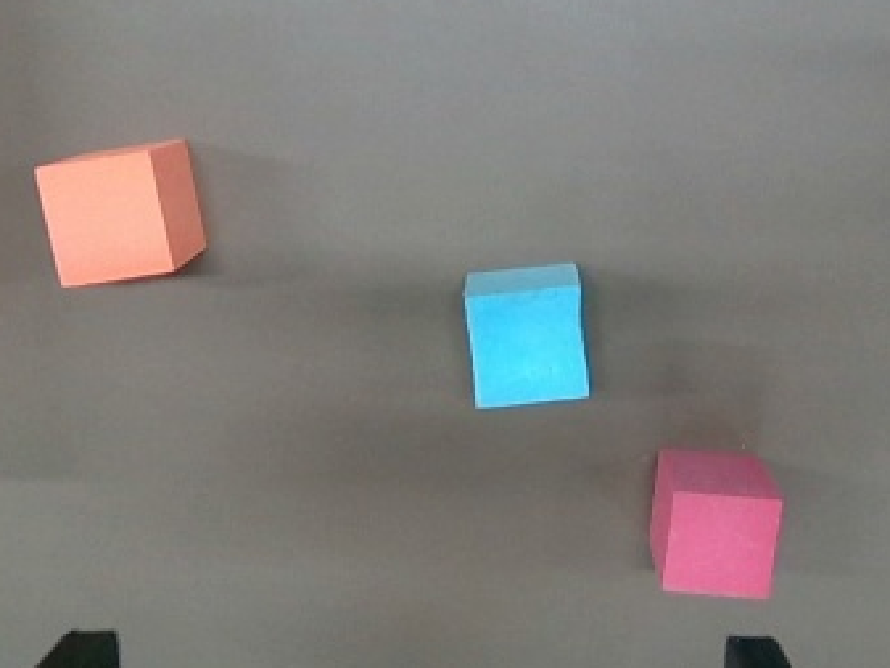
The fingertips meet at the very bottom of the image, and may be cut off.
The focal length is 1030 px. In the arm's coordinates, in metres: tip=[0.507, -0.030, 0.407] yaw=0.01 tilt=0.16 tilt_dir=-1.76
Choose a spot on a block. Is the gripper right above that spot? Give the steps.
Block: pixel (122, 209)
Going straight down, the gripper lands at: (496, 200)
Gap right in the picture ≈ -0.184 m
Gap up in the picture ≈ 0.010 m
Picture right, in the arm's axes = (cos(yaw), sin(yaw)) = (cos(0.01), sin(0.01)) = (1.000, 0.010)
Picture up, in the arm's axes = (-sin(yaw), cos(yaw)) = (-0.010, 1.000)
Move = gap right * picture right + gap up * picture up = -0.184 * (1.000, 0.010) + 0.010 * (-0.010, 1.000) = (-0.184, 0.008) m
Goal = tip + move = (0.507, -0.030) + (-0.184, 0.008) = (0.323, -0.022) m
Distance to move = sqrt((-0.184)^2 + 0.008^2) = 0.184 m
Lined up (within 0.02 m)? 0.184 >= 0.02, so no
